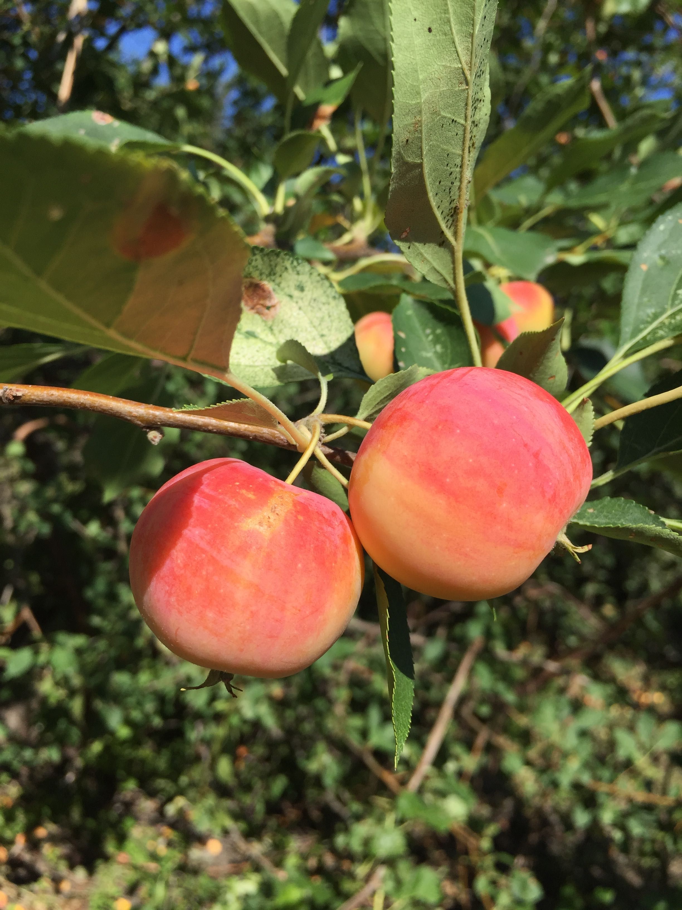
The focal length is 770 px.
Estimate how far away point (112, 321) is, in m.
0.114
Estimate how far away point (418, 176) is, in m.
0.150
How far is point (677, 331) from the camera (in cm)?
18.5
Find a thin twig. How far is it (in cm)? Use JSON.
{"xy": [444, 716], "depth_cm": 48.7}
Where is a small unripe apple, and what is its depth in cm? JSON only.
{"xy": [468, 483], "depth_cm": 13.5}
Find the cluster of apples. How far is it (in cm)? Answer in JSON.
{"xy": [406, 515], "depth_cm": 13.7}
